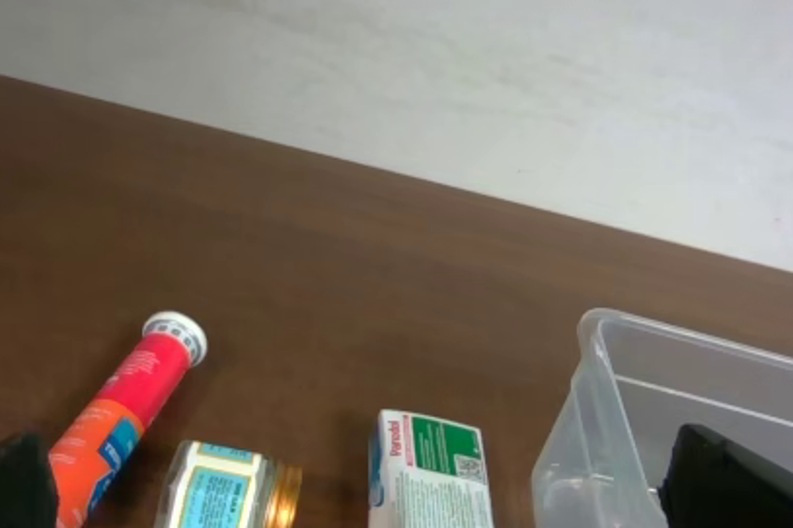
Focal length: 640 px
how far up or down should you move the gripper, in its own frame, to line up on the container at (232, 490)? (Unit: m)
It's 0.118 meters down in the gripper's frame.
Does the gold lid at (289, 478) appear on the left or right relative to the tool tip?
From what I can see, left.
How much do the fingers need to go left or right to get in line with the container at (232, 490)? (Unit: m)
0.050 meters left.
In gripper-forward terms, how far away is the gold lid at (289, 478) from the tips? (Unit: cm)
Close to 11.4 centimeters.
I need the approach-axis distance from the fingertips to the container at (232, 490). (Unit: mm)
102 millimeters along the approach axis.
